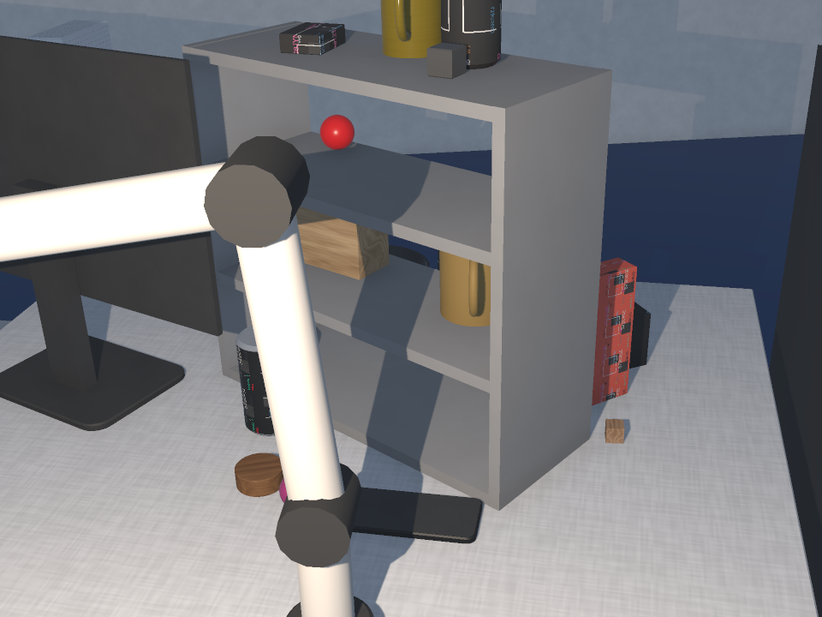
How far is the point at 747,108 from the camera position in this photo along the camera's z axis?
4562 millimetres

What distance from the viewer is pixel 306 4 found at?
4201 mm

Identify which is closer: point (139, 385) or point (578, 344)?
point (578, 344)

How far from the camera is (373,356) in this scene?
53.27 inches

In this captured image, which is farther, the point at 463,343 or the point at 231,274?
the point at 231,274

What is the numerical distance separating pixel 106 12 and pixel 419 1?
11.372 ft

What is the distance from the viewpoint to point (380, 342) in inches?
43.57

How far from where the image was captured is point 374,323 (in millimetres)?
1134

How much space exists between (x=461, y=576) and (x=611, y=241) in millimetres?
2710

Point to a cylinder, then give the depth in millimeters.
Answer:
(259, 475), 1106 millimeters

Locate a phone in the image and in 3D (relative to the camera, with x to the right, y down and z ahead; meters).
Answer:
(418, 515), at (0.008, 0.216, 1.057)

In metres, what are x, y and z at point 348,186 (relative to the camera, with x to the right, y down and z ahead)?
(-0.070, -0.136, 1.130)

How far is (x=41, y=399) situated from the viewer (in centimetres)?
128.4

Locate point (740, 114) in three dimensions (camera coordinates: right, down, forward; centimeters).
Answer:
(148.7, -87.6, 457.2)

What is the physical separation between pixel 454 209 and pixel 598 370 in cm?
31.4

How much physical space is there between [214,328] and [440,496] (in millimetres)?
319

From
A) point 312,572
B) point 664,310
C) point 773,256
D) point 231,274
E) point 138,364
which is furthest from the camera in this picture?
point 773,256

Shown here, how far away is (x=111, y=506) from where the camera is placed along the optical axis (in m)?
1.098

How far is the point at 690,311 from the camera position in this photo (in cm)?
148.0
